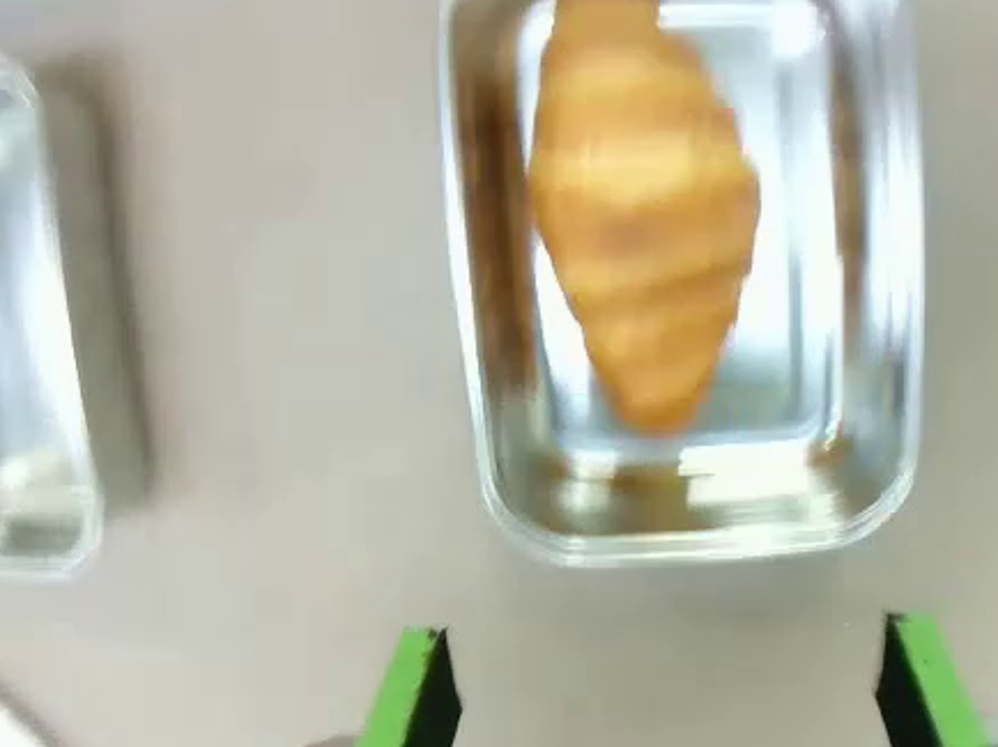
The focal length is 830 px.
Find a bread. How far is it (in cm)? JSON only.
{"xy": [642, 217], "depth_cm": 22.5}
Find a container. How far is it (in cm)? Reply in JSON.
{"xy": [679, 506], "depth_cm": 26.8}
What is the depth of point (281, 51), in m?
0.252
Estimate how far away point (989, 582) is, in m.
0.308
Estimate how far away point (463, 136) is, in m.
0.217
